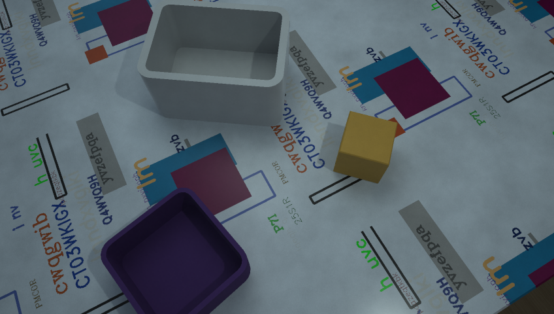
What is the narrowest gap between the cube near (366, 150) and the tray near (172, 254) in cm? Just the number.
12.3

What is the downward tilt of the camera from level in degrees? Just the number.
65

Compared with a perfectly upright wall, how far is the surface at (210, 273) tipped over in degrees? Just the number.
90

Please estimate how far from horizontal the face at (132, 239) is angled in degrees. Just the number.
90

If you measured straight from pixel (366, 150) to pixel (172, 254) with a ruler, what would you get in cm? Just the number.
20.5

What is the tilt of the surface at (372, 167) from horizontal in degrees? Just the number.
90

